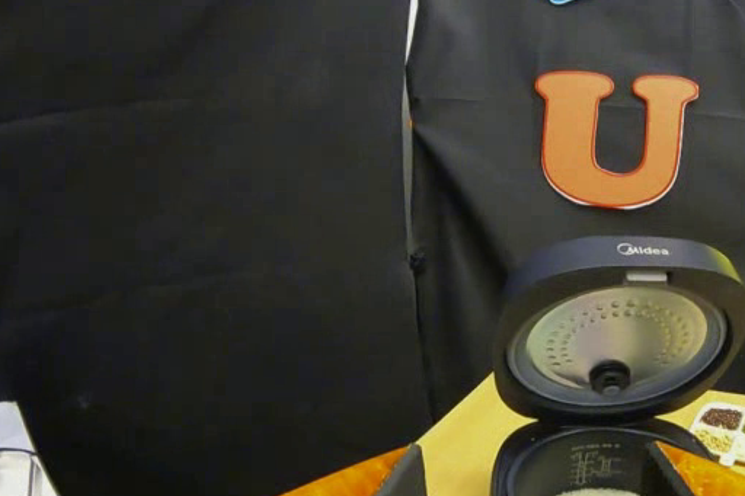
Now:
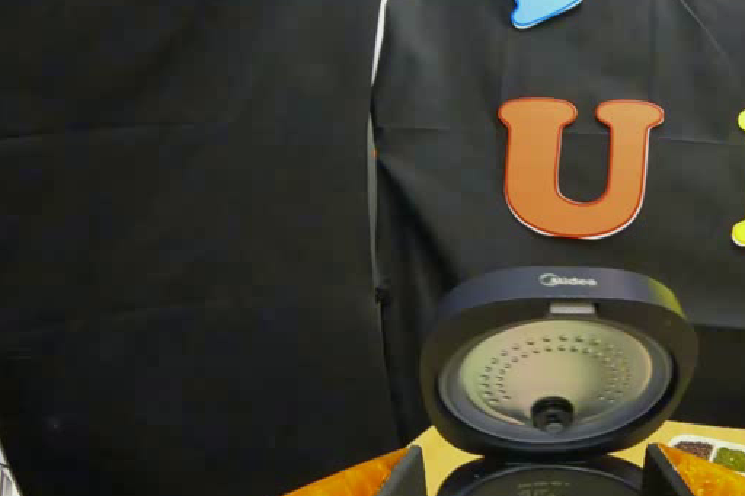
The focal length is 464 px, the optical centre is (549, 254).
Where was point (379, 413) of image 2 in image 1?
[411, 384]
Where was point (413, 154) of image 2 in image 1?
[450, 125]
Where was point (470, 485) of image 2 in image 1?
[529, 447]
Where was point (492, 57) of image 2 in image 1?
[528, 31]
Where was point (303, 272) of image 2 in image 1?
[340, 243]
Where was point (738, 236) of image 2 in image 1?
out of view
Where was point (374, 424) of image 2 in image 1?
[407, 395]
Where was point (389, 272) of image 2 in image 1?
[424, 240]
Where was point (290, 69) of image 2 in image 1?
[325, 41]
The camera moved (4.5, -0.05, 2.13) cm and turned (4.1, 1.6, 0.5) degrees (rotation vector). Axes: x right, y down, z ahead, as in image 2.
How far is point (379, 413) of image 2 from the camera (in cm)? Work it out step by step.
Same point in image 1: (411, 384)
Lens distortion: too large to triangulate
Depth ≈ 104.7 cm
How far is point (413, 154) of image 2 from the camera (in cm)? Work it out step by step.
Same point in image 1: (450, 125)
Lens distortion: too large to triangulate
Depth ≈ 95.6 cm
